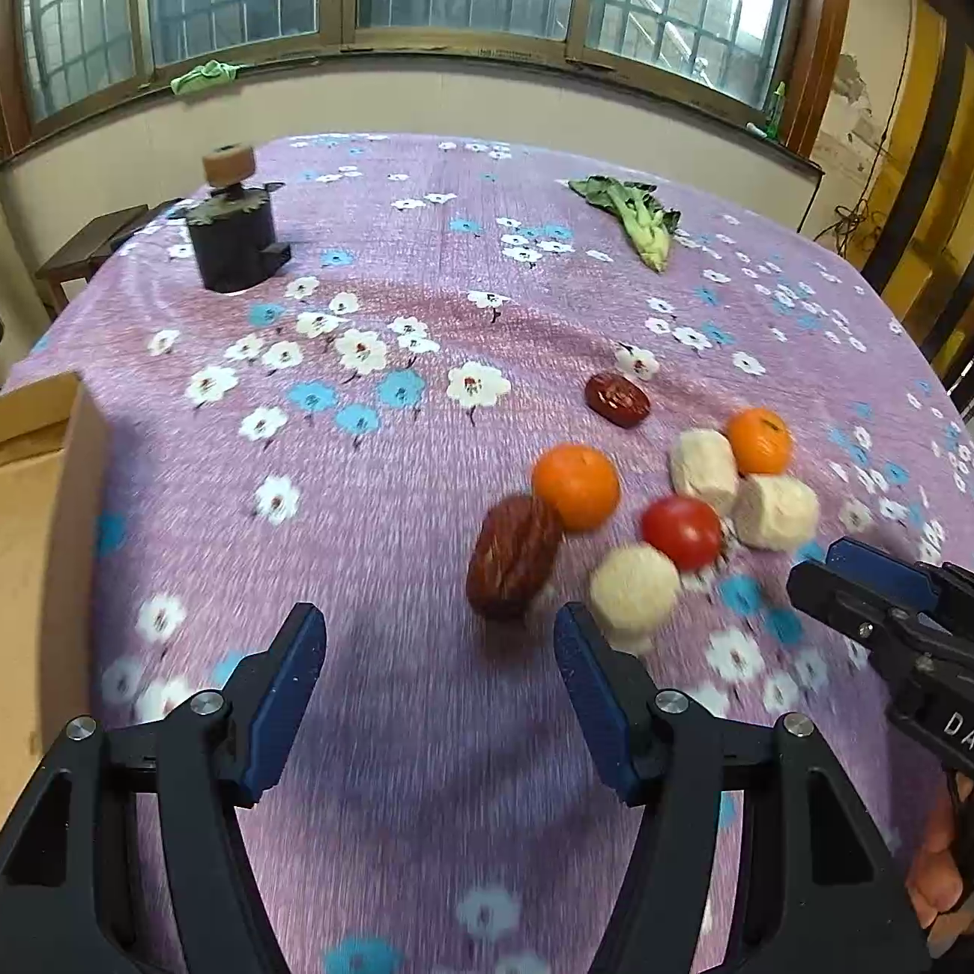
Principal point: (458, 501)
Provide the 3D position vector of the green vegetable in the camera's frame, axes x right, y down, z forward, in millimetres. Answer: (173, -225, 308)
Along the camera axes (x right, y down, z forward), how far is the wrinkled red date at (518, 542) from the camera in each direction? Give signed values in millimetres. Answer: (25, 16, 143)
